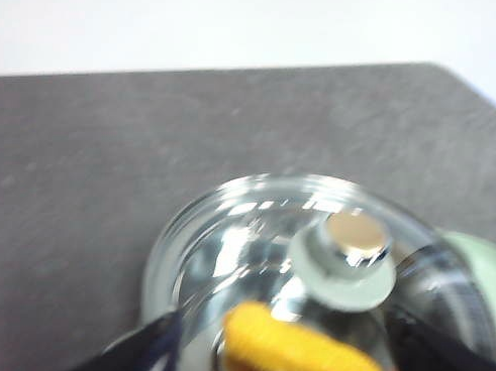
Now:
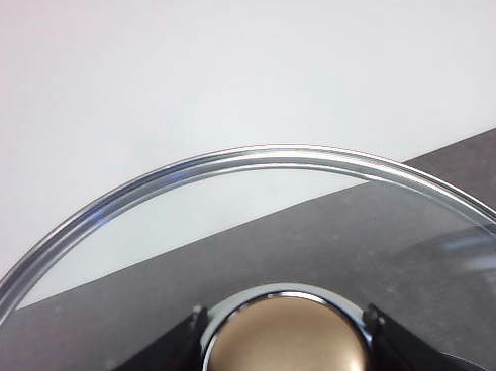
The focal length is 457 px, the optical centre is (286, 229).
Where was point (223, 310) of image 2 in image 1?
moved
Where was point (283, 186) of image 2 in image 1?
[184, 43]
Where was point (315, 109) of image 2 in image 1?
out of view
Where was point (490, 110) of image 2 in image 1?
[400, 40]
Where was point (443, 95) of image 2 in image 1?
[367, 4]
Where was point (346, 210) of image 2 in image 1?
[249, 91]
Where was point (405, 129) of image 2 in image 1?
[323, 27]
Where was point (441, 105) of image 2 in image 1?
[362, 15]
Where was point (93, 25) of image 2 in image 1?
out of view
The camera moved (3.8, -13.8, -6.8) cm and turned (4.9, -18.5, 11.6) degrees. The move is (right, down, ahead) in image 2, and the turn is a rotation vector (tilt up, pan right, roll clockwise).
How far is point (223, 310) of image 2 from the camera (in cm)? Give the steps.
In image 1: it moved, so can't triangulate
Depth ≈ 11.5 cm
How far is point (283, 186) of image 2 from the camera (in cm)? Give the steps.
In image 1: (184, 43)
Lens distortion: small
Corrected for the turn = (184, 43) rotated by (-4.9, 18.5, -11.6) degrees = (304, 100)
Shift in y = 100 - 186 = -86 px
Pixels from centre = 100 - 229 = -129 px
Depth = (focal length · move down - pixels from centre · move ahead) / shift = (457 · (-13.8) - (-129) · (-6.8)) / (-86) = (-6306.6 - 877.2) / (-86) = -7183.8 / (-86) = 83.5 cm
